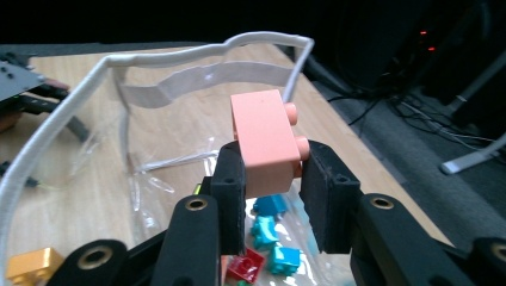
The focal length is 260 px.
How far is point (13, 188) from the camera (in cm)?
12.7
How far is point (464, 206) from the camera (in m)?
1.326
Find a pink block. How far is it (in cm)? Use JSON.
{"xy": [275, 151], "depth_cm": 9.2}
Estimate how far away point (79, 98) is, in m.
0.152
